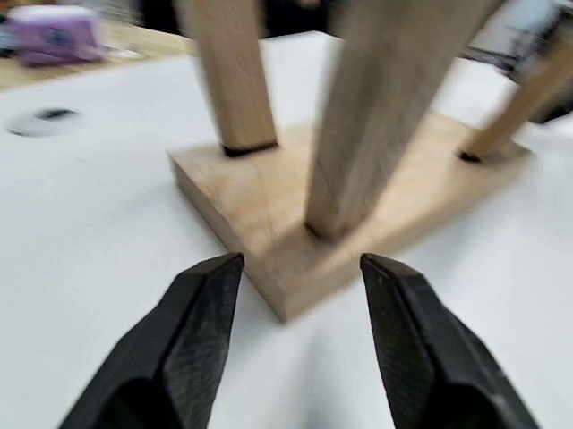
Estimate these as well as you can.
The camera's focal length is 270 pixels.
The camera depth at the surface at column 351, row 151 is 9.3 centimeters.
The camera sees the surface at column 348, row 167 at a depth of 9.7 centimeters.
Measured from the camera, the closer of the surface at column 269, row 160 and the surface at column 221, row 250 is the surface at column 221, row 250.
In terms of distance to the camera, between the surface at column 302, row 391 and the surface at column 238, row 120 the larger belongs to the surface at column 238, row 120.
As the crow flies, the surface at column 221, row 250 to the surface at column 351, row 151 is 9.5 centimeters.
